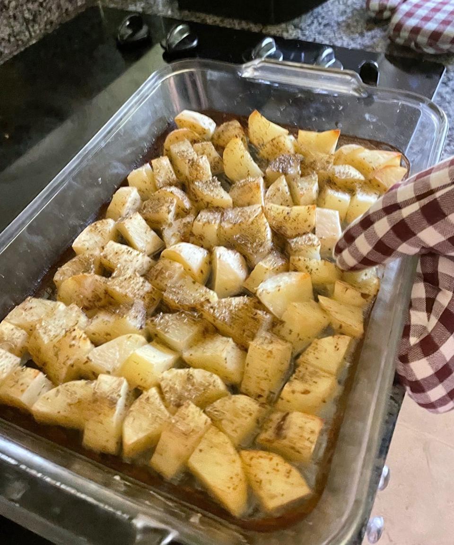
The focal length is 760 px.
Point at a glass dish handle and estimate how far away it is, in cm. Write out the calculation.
Position in the image: (305, 76)
Edges: (240, 67), (366, 86)
Size in the image = √((366 - 240)² + (86 - 67)²) = 127 px
True size ≈ 10.7 cm
Depth = focal length · true size / size in the image = 760 · 10.7 / 127 = 64.0 cm
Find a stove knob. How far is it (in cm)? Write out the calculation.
Position in the image: (179, 39)
Edges: (161, 44), (195, 35)
Size in the image = √((195 - 161)² + (44 - 35)²) = 35 px
True size ≈ 3.4 cm
Depth = focal length · true size / size in the image = 760 · 3.4 / 35 = 73.8 cm
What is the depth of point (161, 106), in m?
0.667
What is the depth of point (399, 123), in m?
0.627
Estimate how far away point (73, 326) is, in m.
0.529
